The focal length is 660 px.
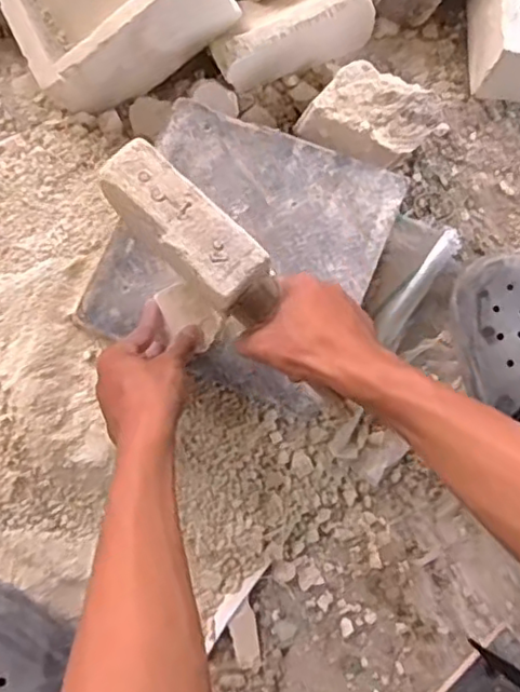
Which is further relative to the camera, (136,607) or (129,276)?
(129,276)

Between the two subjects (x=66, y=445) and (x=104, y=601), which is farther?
(x=66, y=445)

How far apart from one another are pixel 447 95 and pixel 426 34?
0.076 metres

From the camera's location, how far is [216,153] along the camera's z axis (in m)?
0.633

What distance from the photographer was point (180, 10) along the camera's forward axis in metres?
0.611

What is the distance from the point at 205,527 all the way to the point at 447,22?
60.3 cm

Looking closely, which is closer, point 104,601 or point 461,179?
point 104,601

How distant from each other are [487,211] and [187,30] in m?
0.366

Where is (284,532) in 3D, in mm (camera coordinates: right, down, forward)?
(24, 176, 650)

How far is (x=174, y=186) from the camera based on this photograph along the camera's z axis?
0.481 metres

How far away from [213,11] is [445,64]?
10.81 inches

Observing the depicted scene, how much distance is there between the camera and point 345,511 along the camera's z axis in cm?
66.4

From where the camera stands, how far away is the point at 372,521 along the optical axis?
0.661 m

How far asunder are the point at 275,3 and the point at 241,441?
471 millimetres

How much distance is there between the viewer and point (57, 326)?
2.029 ft

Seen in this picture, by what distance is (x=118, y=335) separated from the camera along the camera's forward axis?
616 mm

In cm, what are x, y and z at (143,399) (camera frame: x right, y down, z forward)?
(-8.4, 3.8, 48.8)

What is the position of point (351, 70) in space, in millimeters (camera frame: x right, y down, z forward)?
(90, -270, 625)

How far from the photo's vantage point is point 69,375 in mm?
611

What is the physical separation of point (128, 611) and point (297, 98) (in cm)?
53.8

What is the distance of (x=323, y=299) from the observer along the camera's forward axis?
0.491 metres

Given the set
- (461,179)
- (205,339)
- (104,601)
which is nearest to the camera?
(104,601)

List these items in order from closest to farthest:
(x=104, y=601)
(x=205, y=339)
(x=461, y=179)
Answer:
(x=104, y=601), (x=205, y=339), (x=461, y=179)
